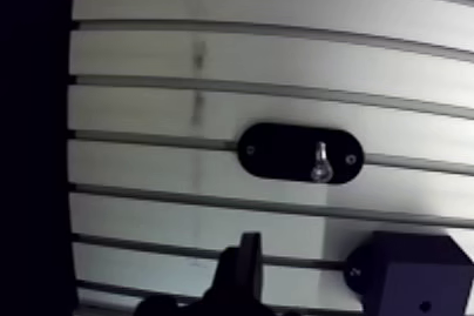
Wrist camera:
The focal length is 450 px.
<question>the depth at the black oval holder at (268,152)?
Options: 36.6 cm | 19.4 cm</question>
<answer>36.6 cm</answer>
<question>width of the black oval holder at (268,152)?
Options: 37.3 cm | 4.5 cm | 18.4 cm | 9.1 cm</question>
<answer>4.5 cm</answer>
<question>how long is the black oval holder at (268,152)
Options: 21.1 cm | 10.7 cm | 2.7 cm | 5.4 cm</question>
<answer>10.7 cm</answer>
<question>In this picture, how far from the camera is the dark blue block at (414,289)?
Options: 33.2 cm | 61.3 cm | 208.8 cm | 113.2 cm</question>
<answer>33.2 cm</answer>
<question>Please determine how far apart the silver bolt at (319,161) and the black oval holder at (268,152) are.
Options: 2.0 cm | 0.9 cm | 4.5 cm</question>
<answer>4.5 cm</answer>
